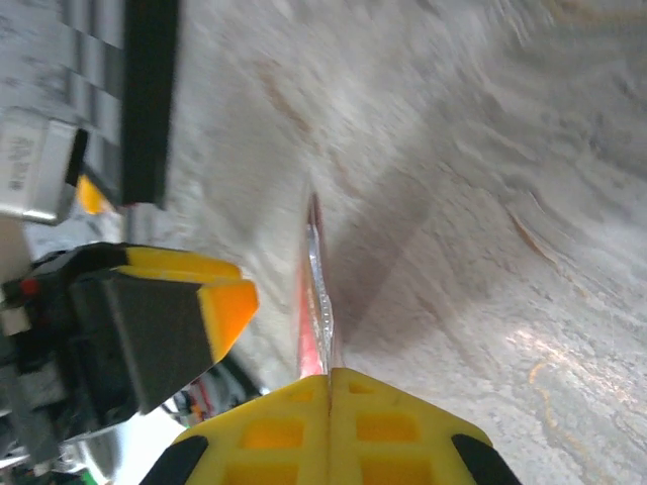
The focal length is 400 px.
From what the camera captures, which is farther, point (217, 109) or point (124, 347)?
point (217, 109)

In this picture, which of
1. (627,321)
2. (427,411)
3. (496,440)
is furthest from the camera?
(496,440)

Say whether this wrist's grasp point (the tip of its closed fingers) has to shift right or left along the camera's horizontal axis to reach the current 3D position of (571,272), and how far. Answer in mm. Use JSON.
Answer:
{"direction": "right", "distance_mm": 89}

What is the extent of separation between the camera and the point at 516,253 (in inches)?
6.19

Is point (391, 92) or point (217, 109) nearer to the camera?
point (391, 92)

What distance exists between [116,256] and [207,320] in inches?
2.43

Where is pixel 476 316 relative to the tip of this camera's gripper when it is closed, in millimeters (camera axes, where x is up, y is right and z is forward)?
(3, 65, 79)

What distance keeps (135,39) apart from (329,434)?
33.5 centimetres

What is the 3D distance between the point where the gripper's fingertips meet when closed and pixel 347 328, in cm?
13.9

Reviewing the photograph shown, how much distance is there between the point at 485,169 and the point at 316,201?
10.0cm

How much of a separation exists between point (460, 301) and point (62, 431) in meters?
0.17

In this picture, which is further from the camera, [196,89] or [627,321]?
[196,89]

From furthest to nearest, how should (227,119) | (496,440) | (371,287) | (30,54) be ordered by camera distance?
1. (30,54)
2. (227,119)
3. (371,287)
4. (496,440)

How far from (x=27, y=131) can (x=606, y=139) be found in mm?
212

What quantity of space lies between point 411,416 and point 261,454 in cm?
2.7

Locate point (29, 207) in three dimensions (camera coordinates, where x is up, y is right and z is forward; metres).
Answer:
(0.013, -0.111, 0.146)

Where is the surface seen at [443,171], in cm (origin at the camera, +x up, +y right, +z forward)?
(3.1, 5.2, 17.4)

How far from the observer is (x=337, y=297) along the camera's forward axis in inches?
9.20

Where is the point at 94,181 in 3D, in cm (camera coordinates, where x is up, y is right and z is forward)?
(6.0, -23.0, 38.9)

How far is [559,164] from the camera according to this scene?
142 millimetres

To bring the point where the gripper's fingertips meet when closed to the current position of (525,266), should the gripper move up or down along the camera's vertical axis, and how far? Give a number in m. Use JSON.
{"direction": "up", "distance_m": 0.026}

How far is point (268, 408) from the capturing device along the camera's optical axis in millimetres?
73

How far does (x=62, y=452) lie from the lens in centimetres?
16.0

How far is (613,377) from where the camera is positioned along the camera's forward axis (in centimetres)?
13.9

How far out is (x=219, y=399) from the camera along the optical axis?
325 millimetres

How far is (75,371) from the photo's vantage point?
0.505 feet

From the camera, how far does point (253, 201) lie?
0.28 metres
